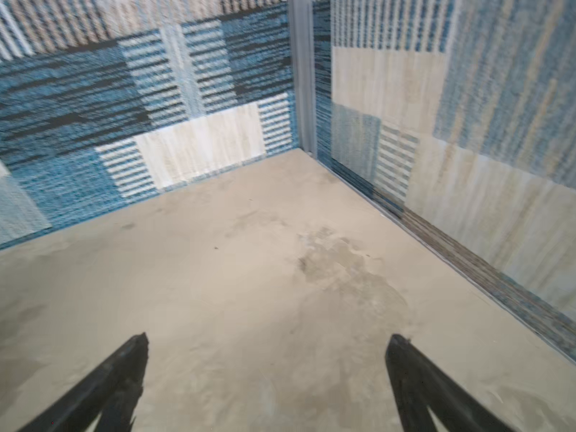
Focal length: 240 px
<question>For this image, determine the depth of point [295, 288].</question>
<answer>Approximately 28.2 centimeters</answer>
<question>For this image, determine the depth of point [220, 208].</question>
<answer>Approximately 41.4 centimeters</answer>
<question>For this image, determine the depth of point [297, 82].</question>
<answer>Approximately 51.3 centimeters</answer>
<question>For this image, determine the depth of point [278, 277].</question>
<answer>Approximately 29.6 centimeters</answer>
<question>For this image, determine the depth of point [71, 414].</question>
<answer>Approximately 5.6 centimeters</answer>
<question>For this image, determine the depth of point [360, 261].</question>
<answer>Approximately 30.6 centimeters</answer>
